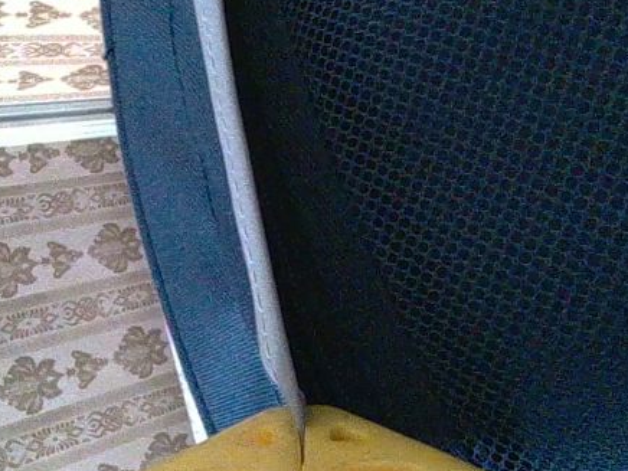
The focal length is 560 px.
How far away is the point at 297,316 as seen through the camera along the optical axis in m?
0.105

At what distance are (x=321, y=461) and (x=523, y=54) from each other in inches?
2.51

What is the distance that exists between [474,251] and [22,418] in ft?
2.296

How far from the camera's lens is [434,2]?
0.089 m

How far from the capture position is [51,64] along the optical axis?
0.614 metres

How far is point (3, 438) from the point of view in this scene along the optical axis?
63.5 centimetres

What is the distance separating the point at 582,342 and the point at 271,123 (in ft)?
0.210

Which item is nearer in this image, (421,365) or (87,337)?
(421,365)

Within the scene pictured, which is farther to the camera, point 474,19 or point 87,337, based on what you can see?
point 87,337

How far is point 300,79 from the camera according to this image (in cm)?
10.4

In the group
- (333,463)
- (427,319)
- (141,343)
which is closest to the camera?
(333,463)

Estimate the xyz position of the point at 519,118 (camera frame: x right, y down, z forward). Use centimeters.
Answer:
(3.1, -1.7, 8.4)

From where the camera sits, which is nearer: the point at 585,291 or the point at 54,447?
the point at 585,291

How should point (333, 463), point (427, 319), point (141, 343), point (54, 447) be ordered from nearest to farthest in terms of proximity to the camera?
point (333, 463) → point (427, 319) → point (54, 447) → point (141, 343)

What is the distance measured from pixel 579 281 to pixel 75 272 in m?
0.718

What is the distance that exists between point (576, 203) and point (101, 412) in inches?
28.31

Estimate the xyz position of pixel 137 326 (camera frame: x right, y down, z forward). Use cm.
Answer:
(-23.3, 12.0, 73.8)

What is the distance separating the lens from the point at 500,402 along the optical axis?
9.1 centimetres

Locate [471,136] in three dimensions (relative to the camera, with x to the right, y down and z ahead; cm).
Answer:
(2.5, -1.6, 8.8)

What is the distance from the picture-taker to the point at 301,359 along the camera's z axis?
10.5cm

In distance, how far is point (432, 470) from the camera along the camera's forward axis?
0.071 m

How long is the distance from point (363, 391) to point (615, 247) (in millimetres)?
48

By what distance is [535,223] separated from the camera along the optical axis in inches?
3.35
